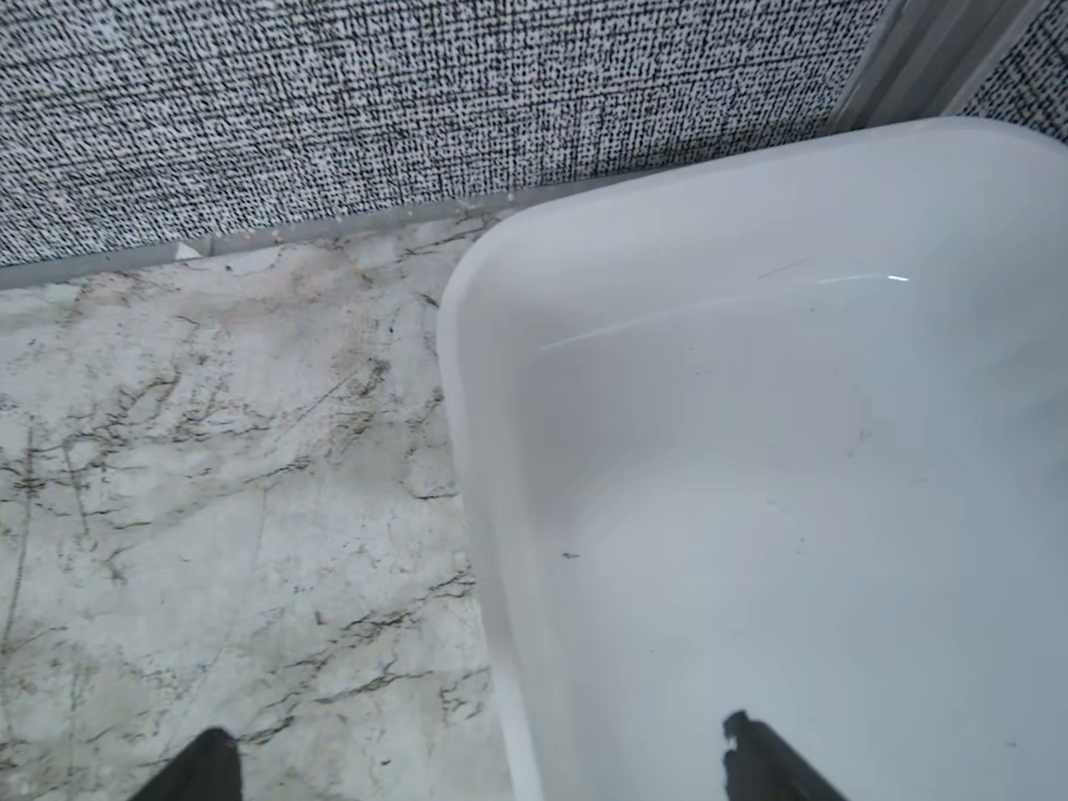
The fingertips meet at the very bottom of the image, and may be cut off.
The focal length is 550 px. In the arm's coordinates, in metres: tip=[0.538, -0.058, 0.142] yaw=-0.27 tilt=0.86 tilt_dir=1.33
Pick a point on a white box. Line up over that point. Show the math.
White box: at (911, 526)
Spot straight below the gripper: (494, 729)
Gap right in the picture ≈ 0.175 m
Gap up in the picture ≈ 0.075 m
Picture right, in the arm's axes = (cos(yaw), sin(yaw)) = (cos(-0.27), sin(-0.27)) = (0.964, -0.267)
Picture up, in the arm's axes = (-sin(yaw), cos(yaw)) = (0.267, 0.964)
Move = gap right × picture right + gap up × picture up = 0.175 × (0.964, -0.267) + 0.075 × (0.267, 0.964) = (0.189, 0.026) m
Goal = tip + move = (0.538, -0.058) + (0.189, 0.026) = (0.727, -0.032) m
Distance to move = √(0.189² + 0.026²) = 0.191 m
Lined up already (within 0.02 m)? 0.191 ≥ 0.02, so no
